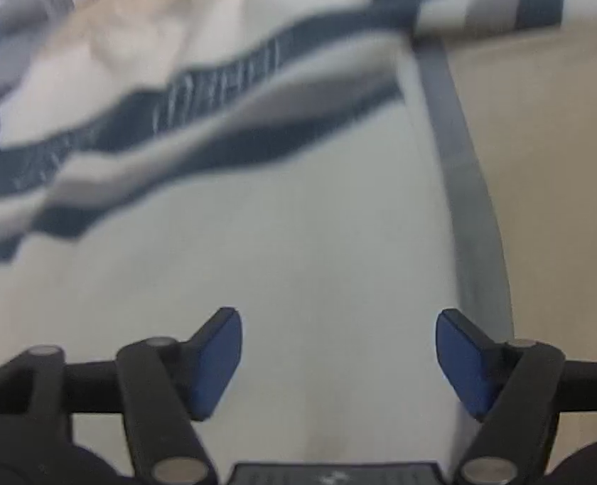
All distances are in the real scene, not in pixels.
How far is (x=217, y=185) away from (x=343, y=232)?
97 millimetres

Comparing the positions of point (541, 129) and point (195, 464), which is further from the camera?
point (541, 129)

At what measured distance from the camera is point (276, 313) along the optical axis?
275 millimetres

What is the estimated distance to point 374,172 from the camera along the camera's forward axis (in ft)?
0.995

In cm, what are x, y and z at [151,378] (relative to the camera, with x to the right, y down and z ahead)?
(-2.5, 2.4, 8.6)

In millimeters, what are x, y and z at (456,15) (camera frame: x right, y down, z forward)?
(117, -169, 355)

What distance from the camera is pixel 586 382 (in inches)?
3.25

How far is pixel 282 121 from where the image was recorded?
13.80 inches

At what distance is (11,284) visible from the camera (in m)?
0.387

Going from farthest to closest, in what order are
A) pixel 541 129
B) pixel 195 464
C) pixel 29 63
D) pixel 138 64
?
1. pixel 29 63
2. pixel 138 64
3. pixel 541 129
4. pixel 195 464

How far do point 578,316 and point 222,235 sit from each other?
0.205 meters

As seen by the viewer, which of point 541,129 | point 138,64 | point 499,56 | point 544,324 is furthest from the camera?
point 138,64

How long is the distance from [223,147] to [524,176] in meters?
0.197

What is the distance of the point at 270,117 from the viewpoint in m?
0.356

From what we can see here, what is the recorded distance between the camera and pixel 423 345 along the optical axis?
9.01 inches

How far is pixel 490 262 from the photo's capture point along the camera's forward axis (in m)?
0.255

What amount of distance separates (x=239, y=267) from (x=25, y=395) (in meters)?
0.219

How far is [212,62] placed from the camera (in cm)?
46.5

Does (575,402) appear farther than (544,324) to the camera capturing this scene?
No

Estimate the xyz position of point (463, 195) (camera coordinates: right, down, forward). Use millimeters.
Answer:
(92, -26, 287)

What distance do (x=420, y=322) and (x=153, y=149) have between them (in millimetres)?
271

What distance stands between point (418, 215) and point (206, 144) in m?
0.169

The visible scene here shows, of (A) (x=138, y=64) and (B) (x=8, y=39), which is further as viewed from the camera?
(B) (x=8, y=39)
